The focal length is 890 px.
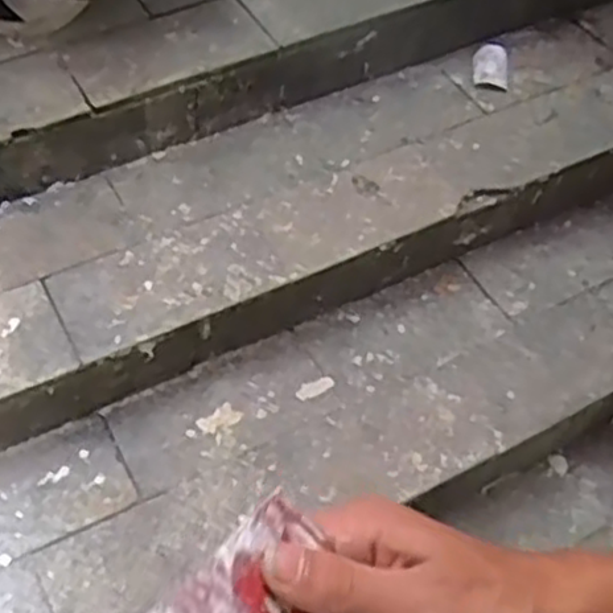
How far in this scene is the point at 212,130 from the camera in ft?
4.423

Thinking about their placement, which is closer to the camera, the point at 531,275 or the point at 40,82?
the point at 40,82

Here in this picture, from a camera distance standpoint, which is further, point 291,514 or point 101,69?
point 101,69

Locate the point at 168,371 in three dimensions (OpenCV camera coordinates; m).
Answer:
(-0.195, 0.090, 1.245)

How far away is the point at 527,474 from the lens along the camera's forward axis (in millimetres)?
1400

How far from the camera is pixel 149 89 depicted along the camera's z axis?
4.045ft

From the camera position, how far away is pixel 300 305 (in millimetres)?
1316

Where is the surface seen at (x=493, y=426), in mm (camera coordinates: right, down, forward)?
(256, 162, 1257)

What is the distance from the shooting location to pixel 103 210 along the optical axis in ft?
4.097

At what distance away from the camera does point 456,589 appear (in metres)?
0.336

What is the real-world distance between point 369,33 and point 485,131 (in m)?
0.239

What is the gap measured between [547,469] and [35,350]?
805 mm

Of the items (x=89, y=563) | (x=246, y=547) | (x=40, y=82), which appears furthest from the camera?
(x=40, y=82)

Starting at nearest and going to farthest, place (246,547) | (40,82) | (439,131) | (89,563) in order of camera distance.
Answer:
(246,547)
(89,563)
(40,82)
(439,131)

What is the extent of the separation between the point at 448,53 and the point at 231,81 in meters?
0.402

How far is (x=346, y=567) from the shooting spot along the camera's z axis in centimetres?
33.9

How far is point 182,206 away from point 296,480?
1.352 ft

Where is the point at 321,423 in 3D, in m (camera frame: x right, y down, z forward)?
(0.020, 0.159, 1.246)

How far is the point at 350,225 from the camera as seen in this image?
4.156 ft

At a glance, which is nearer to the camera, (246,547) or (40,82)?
(246,547)

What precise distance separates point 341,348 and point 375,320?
0.076 meters

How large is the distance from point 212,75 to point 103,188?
0.752 feet

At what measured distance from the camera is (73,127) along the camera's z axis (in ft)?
3.939
